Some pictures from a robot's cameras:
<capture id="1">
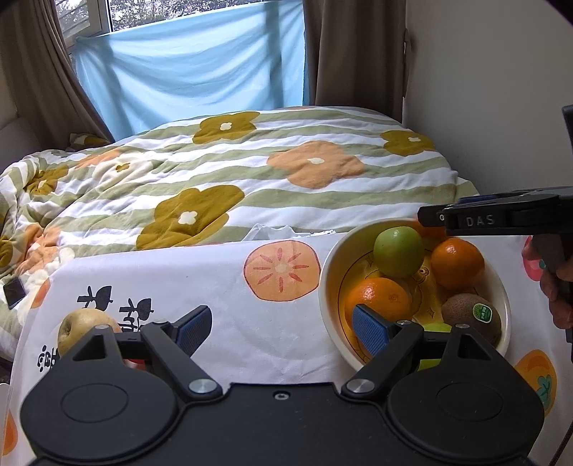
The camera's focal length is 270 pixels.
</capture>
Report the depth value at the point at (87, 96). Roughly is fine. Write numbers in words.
one thousand sixty-six millimetres

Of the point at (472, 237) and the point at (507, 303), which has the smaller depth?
the point at (507, 303)

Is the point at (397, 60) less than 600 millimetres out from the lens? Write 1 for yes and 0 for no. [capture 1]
0

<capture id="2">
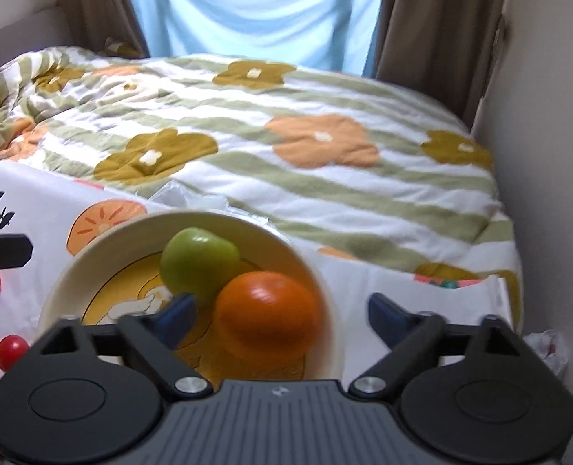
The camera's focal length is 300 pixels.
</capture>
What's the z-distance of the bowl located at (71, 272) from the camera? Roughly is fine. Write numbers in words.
one hundred eighty-two millimetres

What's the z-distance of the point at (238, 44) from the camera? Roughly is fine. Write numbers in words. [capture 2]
one thousand two hundred ninety-seven millimetres

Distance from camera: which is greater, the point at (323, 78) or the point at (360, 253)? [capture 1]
the point at (323, 78)

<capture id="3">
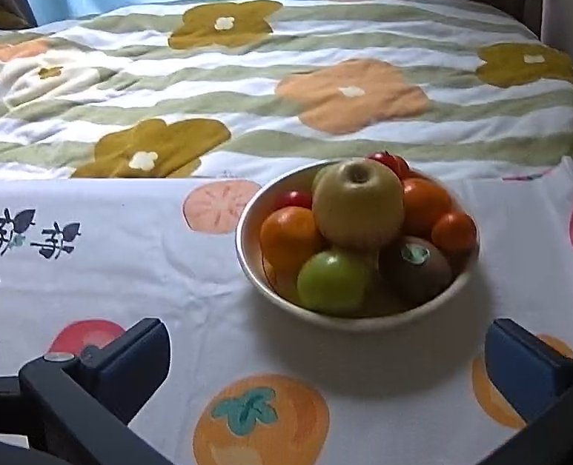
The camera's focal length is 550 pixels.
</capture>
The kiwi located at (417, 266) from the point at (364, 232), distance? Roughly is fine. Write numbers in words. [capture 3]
forty-nine millimetres

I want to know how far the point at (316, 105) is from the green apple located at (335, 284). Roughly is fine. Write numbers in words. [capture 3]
six hundred eighty millimetres

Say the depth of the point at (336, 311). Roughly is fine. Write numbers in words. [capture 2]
one hundred eighty millimetres

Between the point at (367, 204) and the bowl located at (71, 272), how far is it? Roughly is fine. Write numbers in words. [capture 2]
five hundred thirteen millimetres

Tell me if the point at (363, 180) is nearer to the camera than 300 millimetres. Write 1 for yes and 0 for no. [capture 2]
0

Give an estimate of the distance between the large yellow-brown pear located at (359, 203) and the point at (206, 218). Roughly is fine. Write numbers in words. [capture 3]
one hundred eighty-four millimetres

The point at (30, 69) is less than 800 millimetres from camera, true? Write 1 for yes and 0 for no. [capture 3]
0

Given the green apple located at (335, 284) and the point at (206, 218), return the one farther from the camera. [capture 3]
the point at (206, 218)

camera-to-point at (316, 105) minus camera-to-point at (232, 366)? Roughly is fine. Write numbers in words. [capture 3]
six hundred eleven millimetres

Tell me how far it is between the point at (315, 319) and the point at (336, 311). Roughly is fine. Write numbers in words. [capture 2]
nineteen millimetres

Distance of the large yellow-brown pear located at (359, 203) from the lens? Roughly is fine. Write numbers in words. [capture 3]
four hundred two millimetres

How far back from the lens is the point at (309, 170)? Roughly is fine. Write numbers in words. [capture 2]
six hundred forty-one millimetres

